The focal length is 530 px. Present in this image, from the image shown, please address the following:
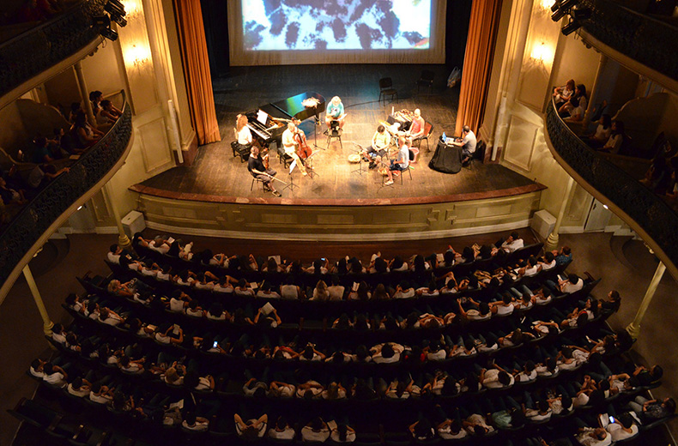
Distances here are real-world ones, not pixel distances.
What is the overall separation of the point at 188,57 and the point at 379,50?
695cm

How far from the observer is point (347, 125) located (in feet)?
45.2

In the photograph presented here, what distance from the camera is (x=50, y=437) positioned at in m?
7.88

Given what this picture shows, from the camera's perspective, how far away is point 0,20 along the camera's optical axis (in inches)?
331

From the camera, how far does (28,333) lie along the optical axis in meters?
9.55

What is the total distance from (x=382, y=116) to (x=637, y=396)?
8880 millimetres

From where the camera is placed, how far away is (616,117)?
9.60 metres

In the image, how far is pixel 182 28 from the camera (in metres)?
11.7

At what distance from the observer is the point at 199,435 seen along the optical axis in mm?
7461

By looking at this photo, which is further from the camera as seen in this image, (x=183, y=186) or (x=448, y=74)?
(x=448, y=74)

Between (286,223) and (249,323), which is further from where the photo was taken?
(286,223)

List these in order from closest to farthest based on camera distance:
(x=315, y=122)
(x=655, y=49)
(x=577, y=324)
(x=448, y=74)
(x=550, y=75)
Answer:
(x=655, y=49), (x=577, y=324), (x=550, y=75), (x=315, y=122), (x=448, y=74)

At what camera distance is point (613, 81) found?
32.5 feet

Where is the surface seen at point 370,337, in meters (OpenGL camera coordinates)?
(0.51, -1.85, -8.62)

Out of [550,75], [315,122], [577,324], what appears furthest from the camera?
[315,122]

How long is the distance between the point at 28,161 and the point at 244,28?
352 inches

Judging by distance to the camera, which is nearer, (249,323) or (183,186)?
(249,323)

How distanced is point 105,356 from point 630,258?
989cm

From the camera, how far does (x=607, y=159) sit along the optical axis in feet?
25.8

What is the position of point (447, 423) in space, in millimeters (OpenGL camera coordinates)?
(1494, -2758, -7359)

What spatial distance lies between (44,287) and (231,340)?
173 inches

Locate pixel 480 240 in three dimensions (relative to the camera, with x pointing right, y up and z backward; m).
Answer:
(2.98, -0.37, -11.30)

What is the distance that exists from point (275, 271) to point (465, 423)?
390 cm
